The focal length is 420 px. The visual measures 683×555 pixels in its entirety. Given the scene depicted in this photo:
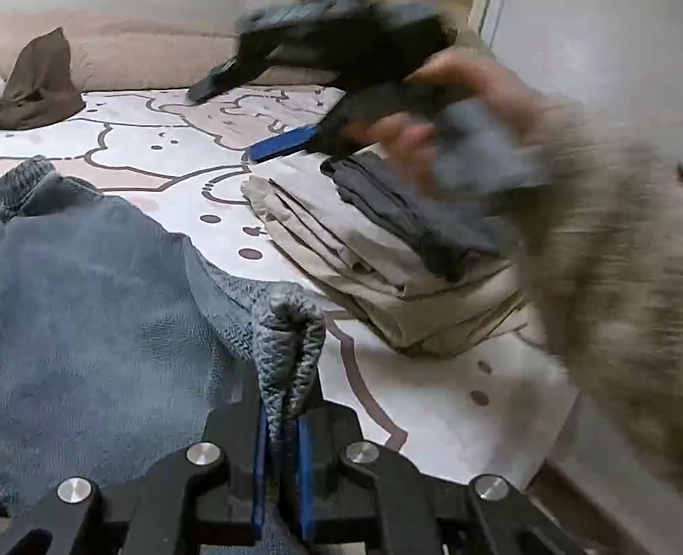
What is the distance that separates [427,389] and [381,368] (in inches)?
1.65

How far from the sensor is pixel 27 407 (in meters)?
0.18

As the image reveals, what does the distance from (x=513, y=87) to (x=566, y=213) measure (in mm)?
73

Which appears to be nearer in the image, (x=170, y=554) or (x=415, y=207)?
(x=170, y=554)

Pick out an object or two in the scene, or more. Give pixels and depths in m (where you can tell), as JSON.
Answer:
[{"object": "fuzzy beige sleeve", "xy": [676, 303]}, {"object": "cartoon-print bed", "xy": [161, 154], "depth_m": 0.590}]

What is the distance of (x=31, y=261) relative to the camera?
0.27 meters

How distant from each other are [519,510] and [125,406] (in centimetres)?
21.5

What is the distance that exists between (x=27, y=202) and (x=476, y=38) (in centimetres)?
118.4

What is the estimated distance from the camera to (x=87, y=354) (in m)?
0.23

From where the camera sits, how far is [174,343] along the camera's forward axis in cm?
26.1

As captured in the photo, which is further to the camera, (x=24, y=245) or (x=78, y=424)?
(x=24, y=245)

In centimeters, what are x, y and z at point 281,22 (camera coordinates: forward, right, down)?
(19.1, -2.8, -13.6)

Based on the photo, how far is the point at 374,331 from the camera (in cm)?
37.4

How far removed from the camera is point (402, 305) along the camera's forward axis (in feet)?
1.10

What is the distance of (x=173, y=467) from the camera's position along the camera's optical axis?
75 mm

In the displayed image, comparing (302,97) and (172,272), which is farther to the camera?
(302,97)

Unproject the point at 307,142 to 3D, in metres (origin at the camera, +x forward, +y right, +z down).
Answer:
(0.290, -0.023, -0.098)

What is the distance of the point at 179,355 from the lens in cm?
25.5
